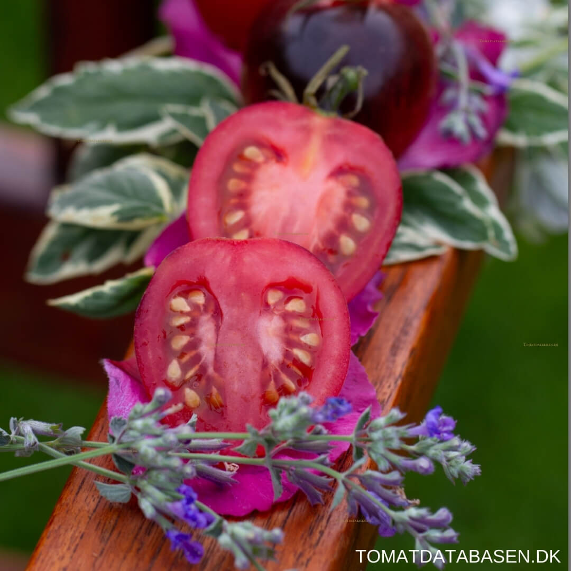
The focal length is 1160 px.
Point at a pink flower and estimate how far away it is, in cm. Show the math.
Position in the image: (245, 476)
Edges: (108, 414), (348, 447)
Size in pixels = √((348 − 108)² + (447 − 414)²) = 242 px
Actual size ≈ 5.5 cm
Depth = focal length × actual size / size in pixels = 1160 × 5.5 / 242 = 26.4 cm
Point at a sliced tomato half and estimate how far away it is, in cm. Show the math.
Position in the image: (241, 330)
Edges: (135, 341), (347, 319)
Size in pixels = √((347 − 135)² + (341 − 319)²) = 213 px
Actual size ≈ 4.8 cm
Depth = focal length × actual size / size in pixels = 1160 × 4.8 / 213 = 26.1 cm
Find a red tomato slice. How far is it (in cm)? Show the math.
Position in the image: (299, 187)
Edges: (198, 153), (398, 220)
Size in pixels = √((398 − 198)² + (220 − 153)²) = 211 px
Actual size ≈ 5.3 cm
Depth = focal length × actual size / size in pixels = 1160 × 5.3 / 211 = 29.1 cm
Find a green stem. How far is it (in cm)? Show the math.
Position in the image: (259, 461)
Edges: (173, 453), (340, 472)
Size in pixels = √((340 − 173)² + (472 − 453)²) = 168 px
Actual size ≈ 3.5 cm
Depth = focal length × actual size / size in pixels = 1160 × 3.5 / 168 = 24.2 cm
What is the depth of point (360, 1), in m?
0.323
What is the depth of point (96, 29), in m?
0.478
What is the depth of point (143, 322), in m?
0.261
